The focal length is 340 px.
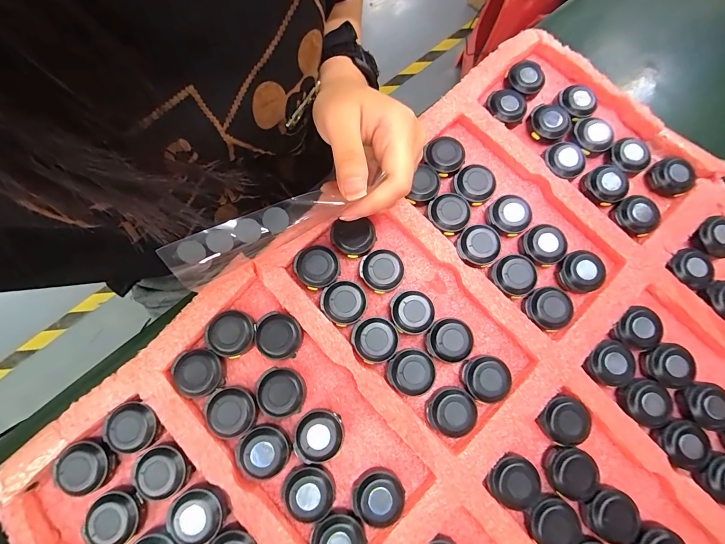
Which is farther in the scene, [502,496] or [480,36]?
[480,36]

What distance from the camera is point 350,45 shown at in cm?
25.1

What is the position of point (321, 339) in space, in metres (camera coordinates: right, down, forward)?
(-0.026, 0.043, 0.220)

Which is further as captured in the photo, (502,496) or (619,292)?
(619,292)

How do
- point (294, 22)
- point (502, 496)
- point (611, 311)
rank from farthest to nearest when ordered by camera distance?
point (611, 311), point (502, 496), point (294, 22)

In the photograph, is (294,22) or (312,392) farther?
(312,392)

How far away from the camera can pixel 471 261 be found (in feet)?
0.778

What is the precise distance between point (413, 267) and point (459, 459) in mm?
124

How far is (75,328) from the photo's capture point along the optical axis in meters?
0.967

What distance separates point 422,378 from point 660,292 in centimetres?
17.9

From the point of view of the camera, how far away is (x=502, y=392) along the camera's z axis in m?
0.216

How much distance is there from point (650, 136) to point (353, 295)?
265 mm

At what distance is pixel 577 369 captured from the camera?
0.726 ft

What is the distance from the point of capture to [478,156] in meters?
0.267

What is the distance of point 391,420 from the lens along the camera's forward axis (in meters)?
0.212

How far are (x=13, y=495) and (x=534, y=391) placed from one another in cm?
30.8

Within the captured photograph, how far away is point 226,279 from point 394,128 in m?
0.141

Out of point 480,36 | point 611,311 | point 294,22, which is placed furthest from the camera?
point 480,36

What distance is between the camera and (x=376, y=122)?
0.632 feet

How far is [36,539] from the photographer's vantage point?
18.9cm

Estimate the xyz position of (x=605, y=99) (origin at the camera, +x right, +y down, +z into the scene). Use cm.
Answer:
(19.5, -13.9, 27.6)

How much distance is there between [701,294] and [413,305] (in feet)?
0.653

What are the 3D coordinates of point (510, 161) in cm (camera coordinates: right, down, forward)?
(11.2, -8.4, 26.1)
